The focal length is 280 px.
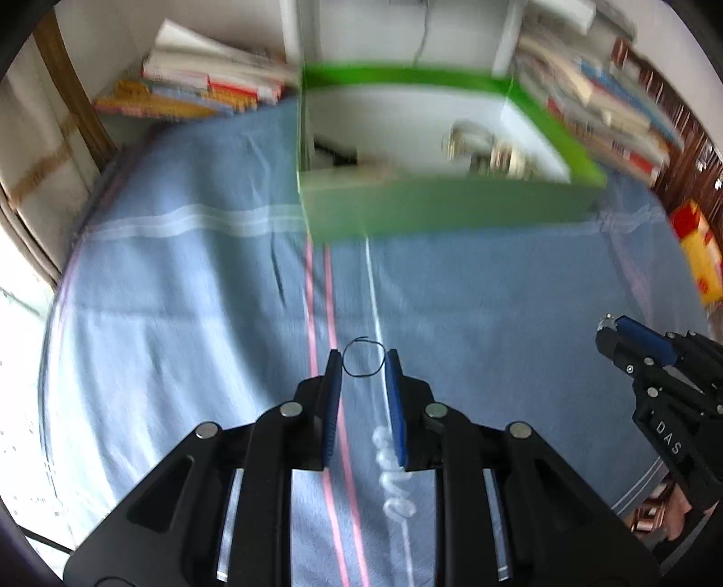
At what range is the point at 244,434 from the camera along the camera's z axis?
0.070 meters

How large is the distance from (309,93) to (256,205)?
0.501 ft

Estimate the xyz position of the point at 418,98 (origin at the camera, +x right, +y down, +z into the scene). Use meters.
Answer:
(0.071, -0.233, 0.281)

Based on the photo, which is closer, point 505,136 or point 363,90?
point 363,90

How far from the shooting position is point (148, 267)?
20.6 centimetres

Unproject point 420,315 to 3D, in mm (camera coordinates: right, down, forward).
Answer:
(41, 20, 191)

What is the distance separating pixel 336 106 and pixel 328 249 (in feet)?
0.650

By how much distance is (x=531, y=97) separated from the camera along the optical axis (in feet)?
0.755

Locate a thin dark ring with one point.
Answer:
[363,356]

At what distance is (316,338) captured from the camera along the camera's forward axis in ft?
0.601

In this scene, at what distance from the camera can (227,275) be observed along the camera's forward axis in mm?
200

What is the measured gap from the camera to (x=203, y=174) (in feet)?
0.827

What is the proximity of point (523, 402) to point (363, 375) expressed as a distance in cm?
11.8

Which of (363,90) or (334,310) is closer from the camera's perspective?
(334,310)

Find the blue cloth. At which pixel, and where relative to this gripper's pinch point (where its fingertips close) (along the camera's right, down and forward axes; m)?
(181,294), offset (-0.148, -0.029, 0.064)

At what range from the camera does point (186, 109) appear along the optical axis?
0.277 meters

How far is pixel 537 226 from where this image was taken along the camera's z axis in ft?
0.743

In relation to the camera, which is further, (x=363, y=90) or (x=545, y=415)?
(x=363, y=90)

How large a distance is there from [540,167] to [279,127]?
12.51 inches
